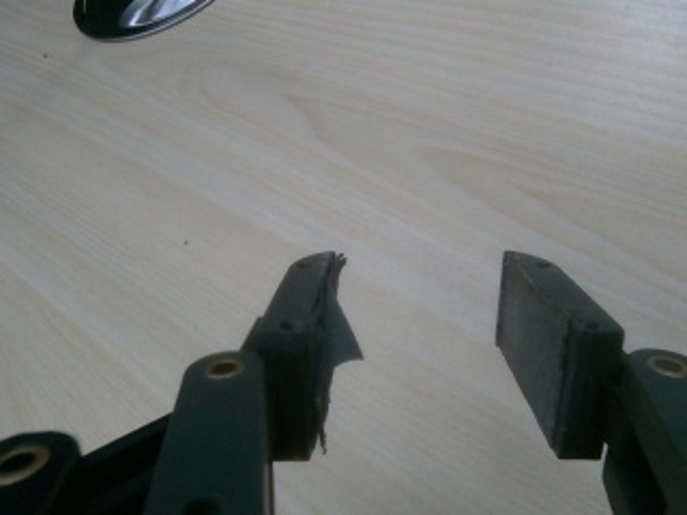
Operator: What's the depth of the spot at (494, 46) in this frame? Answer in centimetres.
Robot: 21.7 cm
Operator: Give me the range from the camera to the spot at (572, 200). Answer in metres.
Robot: 0.172 m
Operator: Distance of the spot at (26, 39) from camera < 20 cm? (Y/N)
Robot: N
